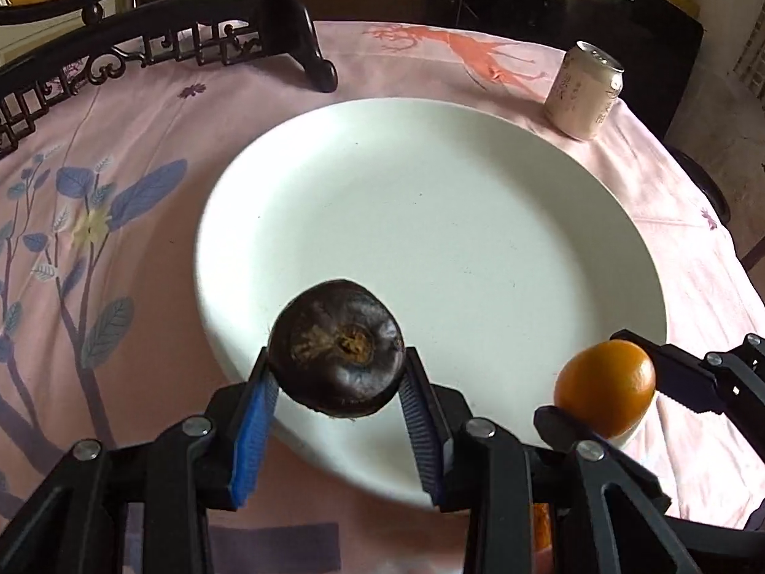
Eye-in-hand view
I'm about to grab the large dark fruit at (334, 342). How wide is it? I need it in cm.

Looks like 4.0 centimeters.

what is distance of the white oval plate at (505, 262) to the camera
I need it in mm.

207 millimeters, roughly.

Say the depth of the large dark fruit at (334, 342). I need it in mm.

About 103 millimeters.

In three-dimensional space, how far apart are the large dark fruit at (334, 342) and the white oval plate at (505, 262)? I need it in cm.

Roughly 14.6 centimeters in a straight line.

